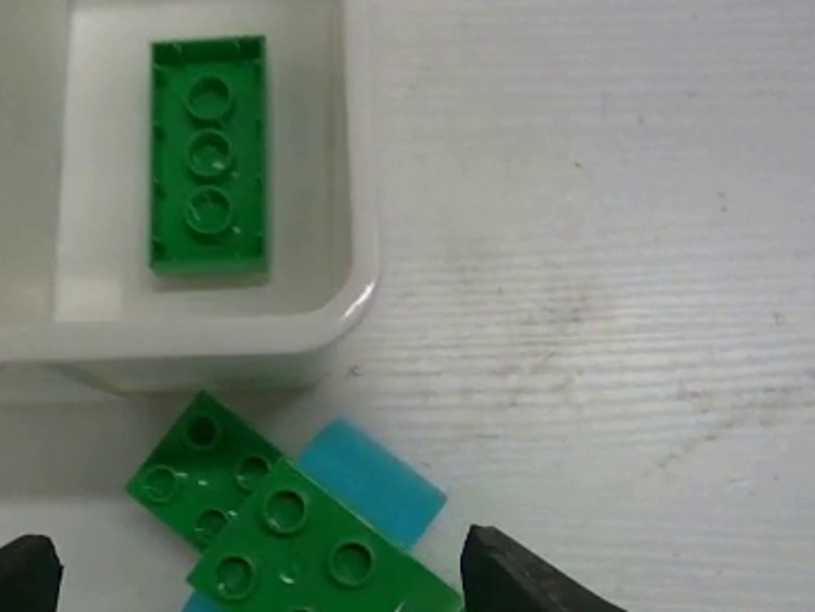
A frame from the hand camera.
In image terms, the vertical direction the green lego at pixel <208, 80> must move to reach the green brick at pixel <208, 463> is down.
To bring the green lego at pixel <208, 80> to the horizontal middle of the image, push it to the right.
